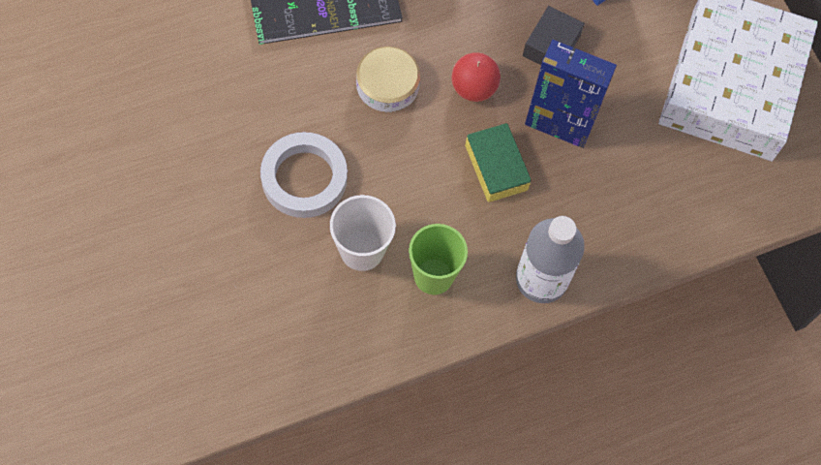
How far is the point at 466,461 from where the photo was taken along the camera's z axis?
2.17m

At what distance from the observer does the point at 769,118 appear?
1.62 meters

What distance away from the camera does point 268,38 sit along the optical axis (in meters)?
1.70

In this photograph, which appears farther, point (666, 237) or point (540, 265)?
point (666, 237)

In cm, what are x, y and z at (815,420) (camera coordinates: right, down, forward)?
(72.2, 33.6, 222.0)

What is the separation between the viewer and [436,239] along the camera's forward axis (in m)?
1.54

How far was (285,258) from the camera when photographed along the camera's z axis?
5.207 ft

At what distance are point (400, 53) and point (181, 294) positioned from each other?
0.43 m

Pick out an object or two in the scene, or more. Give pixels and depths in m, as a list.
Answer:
- box (568, 93): 1.556 m
- cup (437, 257): 1.585 m

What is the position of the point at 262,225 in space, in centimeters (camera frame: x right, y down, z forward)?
(-19.0, -0.9, 160.3)

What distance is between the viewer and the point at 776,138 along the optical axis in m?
1.61

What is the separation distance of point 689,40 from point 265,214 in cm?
60.9

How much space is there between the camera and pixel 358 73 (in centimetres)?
165.4

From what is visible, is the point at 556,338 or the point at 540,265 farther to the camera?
the point at 556,338

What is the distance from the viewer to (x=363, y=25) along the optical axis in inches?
67.53

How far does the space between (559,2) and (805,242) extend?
69.4cm

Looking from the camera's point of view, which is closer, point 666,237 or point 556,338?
point 666,237

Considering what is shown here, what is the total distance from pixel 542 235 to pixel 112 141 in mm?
587
